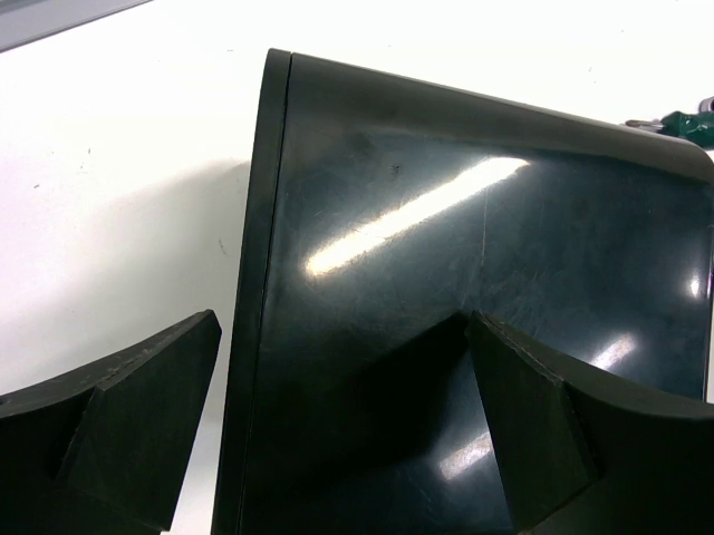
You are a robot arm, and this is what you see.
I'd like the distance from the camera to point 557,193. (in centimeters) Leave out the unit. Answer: 15.8
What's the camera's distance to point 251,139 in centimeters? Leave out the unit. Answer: 30.0
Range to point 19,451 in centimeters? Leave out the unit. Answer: 6.1
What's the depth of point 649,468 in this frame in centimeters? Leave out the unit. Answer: 6.2
